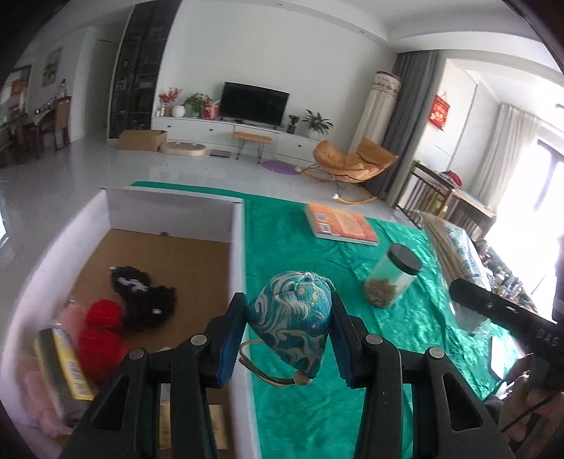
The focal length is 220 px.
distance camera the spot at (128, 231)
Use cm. Approximately 37.9 centimeters.
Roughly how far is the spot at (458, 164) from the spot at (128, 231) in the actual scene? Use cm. They're about 365.5 centimeters apart.
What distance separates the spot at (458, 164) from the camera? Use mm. Estimated at 2293 millimeters.
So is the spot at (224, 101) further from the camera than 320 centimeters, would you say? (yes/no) no
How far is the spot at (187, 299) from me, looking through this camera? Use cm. About 30.8 centimeters.
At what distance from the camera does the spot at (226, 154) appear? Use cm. The spot at (226, 154) sits about 255.8 centimeters away.
